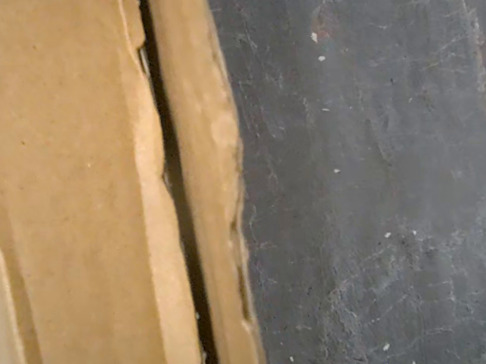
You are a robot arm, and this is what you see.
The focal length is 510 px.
**Question:** In terms of distance to the camera, which is greater: the spot at pixel x=347, y=319 or the spot at pixel x=76, y=146?
**Answer:** the spot at pixel x=347, y=319

**Question:** Could you work out the distance between the spot at pixel x=156, y=311 and the box at x=62, y=160?
**Answer:** 0.040 m

**Question:** distance camera the box at x=62, y=160
**Answer:** 0.116 m

**Question:** Now find how far the spot at pixel x=309, y=335 is from the spot at pixel x=440, y=144.
**Answer:** 0.173 m

**Question:** i need the depth for the spot at pixel x=161, y=152
**Answer:** 0.124 m

**Question:** Depth reading at the spot at pixel x=440, y=144?
**Answer:** 0.397 m

